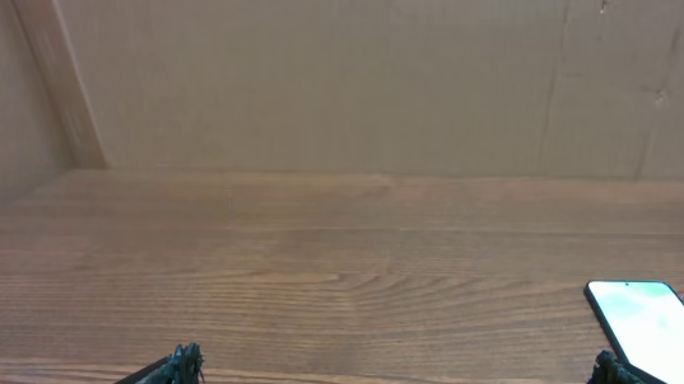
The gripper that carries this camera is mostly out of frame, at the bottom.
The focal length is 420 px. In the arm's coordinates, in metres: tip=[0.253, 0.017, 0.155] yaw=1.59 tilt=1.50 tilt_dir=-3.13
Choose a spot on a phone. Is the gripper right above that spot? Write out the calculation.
Phone: at (659, 337)
Going straight down, the gripper lands: below the picture
Gap right in the picture ≈ 0.202 m
Gap up in the picture ≈ 0.168 m
Picture right, in the arm's axes = (cos(yaw), sin(yaw)) = (cos(1.59), sin(1.59)) = (-0.019, 1.000)
Picture up, in the arm's axes = (-sin(yaw), cos(yaw)) = (-1.000, -0.019)
Move = gap right × picture right + gap up × picture up = 0.202 × (-0.019, 1.000) + 0.168 × (-1.000, -0.019) = (-0.172, 0.199) m
Goal = tip + move = (0.253, 0.017) + (-0.172, 0.199) = (0.081, 0.216) m
Distance to move = √((-0.172)² + 0.199²) = 0.263 m
Lined up (within 0.02 m)? 0.263 ≥ 0.02, so no
